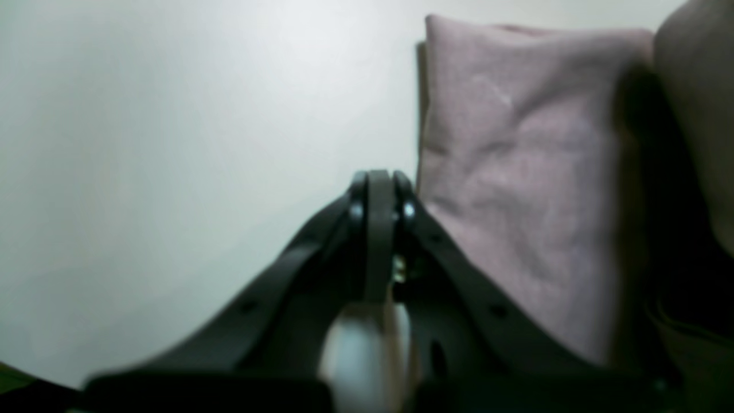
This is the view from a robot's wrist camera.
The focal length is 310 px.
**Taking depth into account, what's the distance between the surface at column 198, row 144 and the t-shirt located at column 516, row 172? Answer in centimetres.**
I'd say 12.4 centimetres.

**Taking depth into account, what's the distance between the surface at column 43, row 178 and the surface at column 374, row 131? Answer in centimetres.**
I'd say 11.7 centimetres.

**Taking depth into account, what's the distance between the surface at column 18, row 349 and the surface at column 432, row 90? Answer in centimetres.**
I'd say 17.8 centimetres.

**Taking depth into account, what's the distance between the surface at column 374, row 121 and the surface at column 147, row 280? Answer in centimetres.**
I'd say 10.2 centimetres.

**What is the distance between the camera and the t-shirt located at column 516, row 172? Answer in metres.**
0.130 metres.

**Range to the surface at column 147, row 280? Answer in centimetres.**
The depth is 11.2 centimetres.

